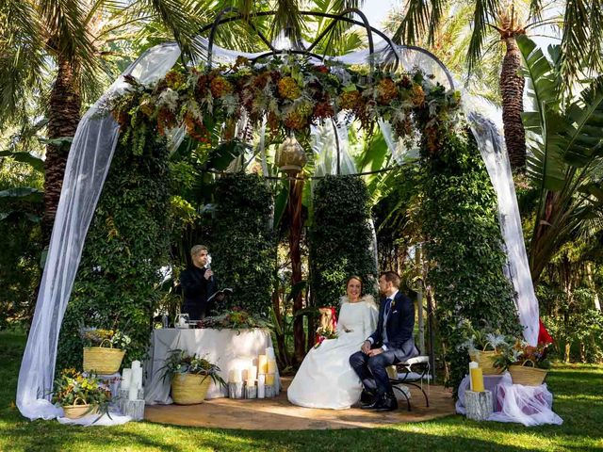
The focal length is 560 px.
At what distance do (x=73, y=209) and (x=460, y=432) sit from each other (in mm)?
4334

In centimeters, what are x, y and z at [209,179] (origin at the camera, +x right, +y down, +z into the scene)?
(-166, -84, 1012)

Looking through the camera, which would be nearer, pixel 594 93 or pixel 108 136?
pixel 108 136

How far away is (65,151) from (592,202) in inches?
313

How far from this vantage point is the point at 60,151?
7.94 meters

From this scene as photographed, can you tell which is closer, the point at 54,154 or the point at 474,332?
the point at 474,332

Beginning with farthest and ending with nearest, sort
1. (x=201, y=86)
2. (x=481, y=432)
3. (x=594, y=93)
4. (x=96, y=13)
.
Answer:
(x=96, y=13) > (x=594, y=93) > (x=201, y=86) > (x=481, y=432)

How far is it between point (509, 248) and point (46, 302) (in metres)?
4.92

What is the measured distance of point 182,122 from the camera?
6250 mm

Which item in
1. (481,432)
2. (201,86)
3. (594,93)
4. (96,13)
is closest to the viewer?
(481,432)

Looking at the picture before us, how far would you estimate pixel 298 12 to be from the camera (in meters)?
6.22

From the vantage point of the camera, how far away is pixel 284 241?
13.3m

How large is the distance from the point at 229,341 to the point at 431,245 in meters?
2.90

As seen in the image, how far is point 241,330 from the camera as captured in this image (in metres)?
7.44

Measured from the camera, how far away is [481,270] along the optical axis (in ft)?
20.6

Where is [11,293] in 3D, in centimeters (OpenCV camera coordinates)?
(-573, 133, 1111)

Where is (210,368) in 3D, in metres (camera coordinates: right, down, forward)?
(-1.10, 1.73, 6.79)

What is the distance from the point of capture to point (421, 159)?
6.85 m

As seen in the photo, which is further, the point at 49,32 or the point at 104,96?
the point at 49,32

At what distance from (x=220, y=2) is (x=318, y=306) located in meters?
6.05

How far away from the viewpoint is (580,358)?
39.0 ft

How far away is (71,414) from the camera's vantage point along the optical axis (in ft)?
17.1

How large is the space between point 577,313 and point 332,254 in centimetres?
559
